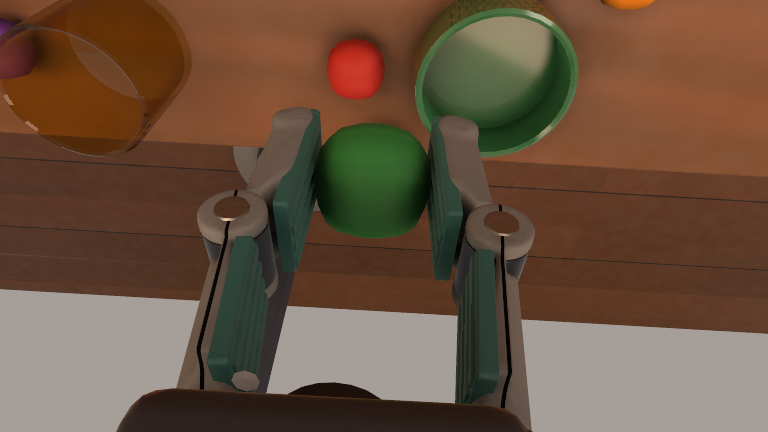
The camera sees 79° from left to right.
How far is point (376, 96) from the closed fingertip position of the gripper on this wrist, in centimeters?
18.0

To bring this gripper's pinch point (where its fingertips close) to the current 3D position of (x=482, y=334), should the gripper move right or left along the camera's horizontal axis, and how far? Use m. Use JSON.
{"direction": "right", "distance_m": 0.021}

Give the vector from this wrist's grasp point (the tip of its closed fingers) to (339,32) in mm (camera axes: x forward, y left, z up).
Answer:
(142, 23, 97)

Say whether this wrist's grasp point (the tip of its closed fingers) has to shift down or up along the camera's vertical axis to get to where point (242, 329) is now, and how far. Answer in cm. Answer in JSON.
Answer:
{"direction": "down", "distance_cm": 3.2}

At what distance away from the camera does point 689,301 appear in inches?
65.29

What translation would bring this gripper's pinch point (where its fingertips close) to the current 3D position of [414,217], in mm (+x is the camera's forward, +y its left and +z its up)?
(-3, -12, -13)

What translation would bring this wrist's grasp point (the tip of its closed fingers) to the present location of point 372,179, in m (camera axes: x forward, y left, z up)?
(-0.014, 0.000, -0.003)

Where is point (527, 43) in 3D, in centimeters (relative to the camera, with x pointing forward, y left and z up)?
(27.4, -8.4, 10.1)

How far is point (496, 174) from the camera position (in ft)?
4.34

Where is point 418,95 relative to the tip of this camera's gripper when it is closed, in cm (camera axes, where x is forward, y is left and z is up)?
(13.0, -2.3, 5.6)

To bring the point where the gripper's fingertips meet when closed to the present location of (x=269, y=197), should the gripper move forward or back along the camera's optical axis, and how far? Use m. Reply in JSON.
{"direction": "back", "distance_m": 0.024}

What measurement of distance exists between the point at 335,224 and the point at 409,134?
0.03 m

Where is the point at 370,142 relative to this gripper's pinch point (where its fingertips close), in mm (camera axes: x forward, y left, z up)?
(-12, 0, 7)

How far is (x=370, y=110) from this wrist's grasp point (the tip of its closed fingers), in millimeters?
184

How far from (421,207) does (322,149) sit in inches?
1.26

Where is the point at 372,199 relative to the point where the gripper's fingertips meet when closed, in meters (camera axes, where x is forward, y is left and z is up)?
(-0.012, 0.000, -0.008)

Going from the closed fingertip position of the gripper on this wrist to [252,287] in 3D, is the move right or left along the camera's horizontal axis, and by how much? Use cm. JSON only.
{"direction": "left", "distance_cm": 2.3}

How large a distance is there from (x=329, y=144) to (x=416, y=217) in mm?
32

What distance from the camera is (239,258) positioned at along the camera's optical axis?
9.3cm

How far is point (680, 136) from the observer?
31.5cm
